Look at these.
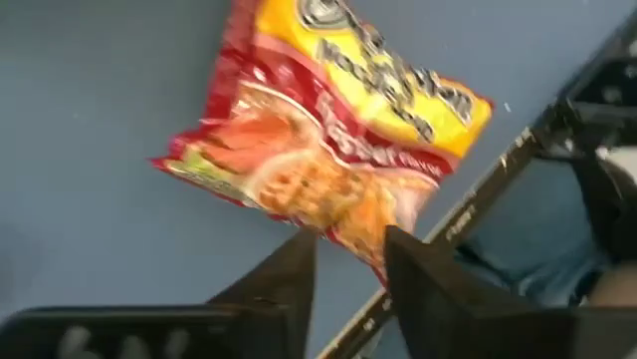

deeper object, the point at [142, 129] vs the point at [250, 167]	the point at [142, 129]
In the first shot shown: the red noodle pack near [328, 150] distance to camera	12.5 cm
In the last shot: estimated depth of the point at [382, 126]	12.9 cm
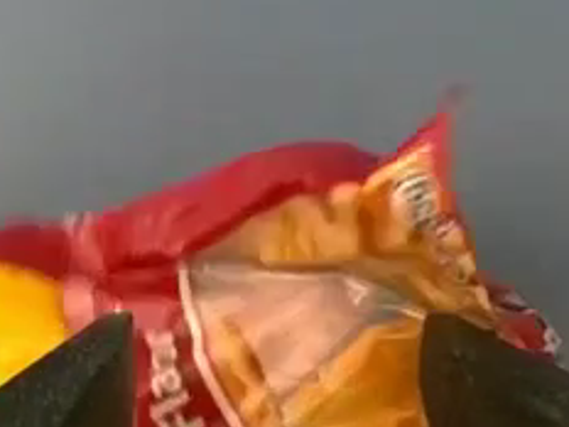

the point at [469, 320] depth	10.7 cm
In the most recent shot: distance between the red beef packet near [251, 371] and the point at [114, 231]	3.5 cm
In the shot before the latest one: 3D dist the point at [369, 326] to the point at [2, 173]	21.8 cm
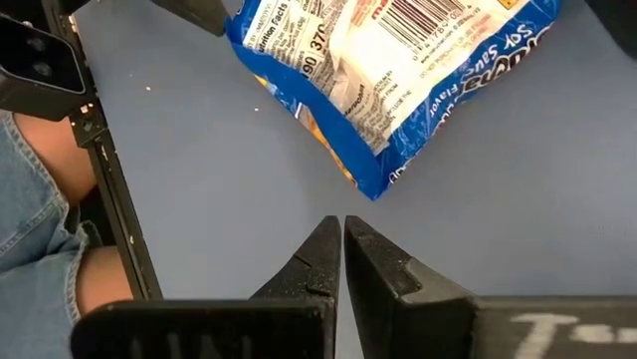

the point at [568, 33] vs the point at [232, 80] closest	the point at [568, 33]
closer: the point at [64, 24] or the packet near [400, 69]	the packet near [400, 69]
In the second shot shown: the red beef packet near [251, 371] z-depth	11.2 cm
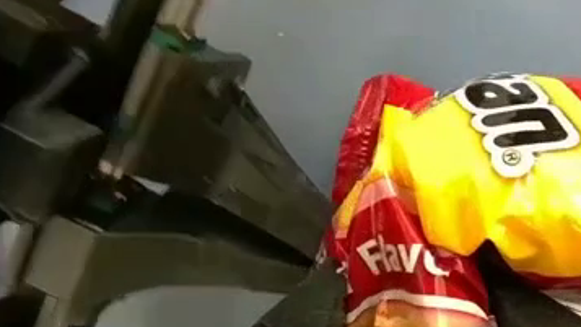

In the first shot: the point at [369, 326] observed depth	22.3 cm
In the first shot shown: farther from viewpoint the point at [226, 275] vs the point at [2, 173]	the point at [226, 275]
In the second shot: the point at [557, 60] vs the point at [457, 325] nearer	the point at [457, 325]
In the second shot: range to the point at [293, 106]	14.3 cm
